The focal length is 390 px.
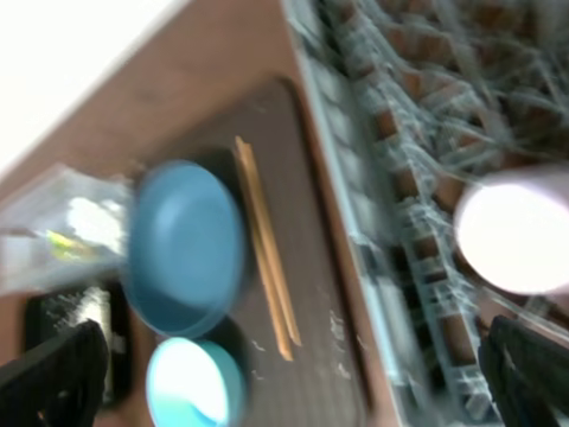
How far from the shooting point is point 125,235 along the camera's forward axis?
504mm

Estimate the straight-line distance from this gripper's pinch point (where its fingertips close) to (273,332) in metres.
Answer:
0.336

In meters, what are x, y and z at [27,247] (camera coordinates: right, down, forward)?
(-0.476, 0.063, 0.713)

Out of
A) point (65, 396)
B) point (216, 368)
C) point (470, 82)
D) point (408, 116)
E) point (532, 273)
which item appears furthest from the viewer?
point (216, 368)

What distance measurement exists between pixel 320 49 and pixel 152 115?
13.38 inches

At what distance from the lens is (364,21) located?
0.380 meters

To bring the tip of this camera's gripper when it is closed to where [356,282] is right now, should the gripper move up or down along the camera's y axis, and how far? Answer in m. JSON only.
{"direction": "down", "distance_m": 0.033}

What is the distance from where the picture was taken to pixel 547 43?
11.42 inches

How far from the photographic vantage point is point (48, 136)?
77.9cm

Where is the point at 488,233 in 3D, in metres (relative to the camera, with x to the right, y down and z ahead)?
(0.105, 0.010, 0.195)

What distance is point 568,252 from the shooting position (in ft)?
0.569

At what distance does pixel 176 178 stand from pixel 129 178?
0.148 m

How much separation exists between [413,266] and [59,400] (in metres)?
0.295

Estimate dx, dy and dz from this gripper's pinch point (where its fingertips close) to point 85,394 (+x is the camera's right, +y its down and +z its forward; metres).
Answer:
(-0.045, 0.006, -0.008)

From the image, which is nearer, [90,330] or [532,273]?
[90,330]

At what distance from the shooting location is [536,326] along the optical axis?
0.924 ft

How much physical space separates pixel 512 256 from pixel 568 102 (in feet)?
0.554

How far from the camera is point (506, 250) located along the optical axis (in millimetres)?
189

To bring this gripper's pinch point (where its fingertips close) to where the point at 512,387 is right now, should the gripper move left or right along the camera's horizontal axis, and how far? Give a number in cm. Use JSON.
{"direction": "right", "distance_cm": 5.0}

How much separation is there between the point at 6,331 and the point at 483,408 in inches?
34.74

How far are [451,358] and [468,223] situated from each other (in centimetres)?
16.1

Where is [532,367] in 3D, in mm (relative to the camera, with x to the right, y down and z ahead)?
(51, 32, 78)

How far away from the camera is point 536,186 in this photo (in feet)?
0.614

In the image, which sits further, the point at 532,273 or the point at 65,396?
the point at 532,273

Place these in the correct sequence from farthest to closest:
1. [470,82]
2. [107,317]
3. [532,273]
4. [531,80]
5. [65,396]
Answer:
[107,317], [470,82], [531,80], [532,273], [65,396]

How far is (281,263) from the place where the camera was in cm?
42.1
